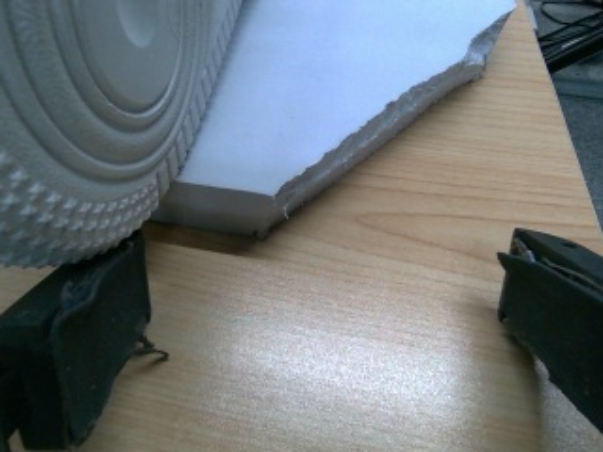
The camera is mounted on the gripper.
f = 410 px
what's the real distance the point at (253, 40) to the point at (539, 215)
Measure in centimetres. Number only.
11.1
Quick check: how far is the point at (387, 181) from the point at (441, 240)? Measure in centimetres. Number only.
2.6
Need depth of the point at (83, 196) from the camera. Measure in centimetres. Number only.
7.0
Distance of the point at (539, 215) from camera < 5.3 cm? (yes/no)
no
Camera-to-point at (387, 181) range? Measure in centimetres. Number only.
13.4
